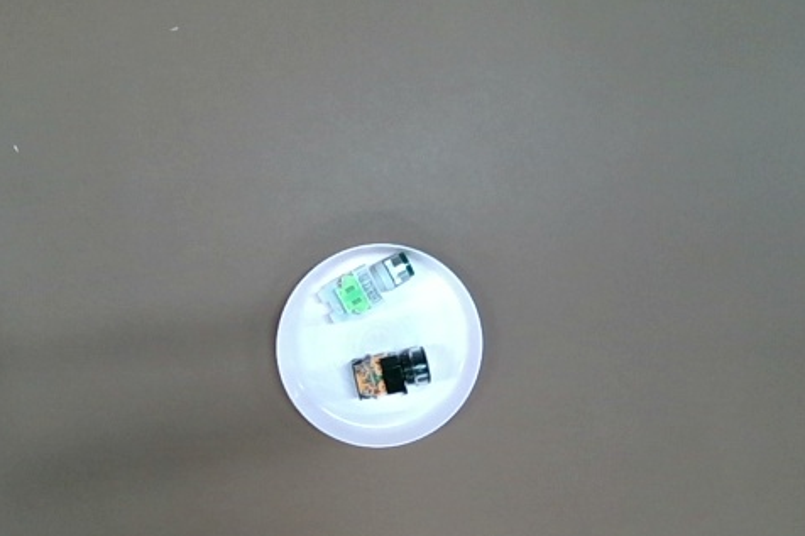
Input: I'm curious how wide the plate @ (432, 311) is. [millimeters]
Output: 186 mm
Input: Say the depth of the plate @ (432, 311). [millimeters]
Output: 595 mm
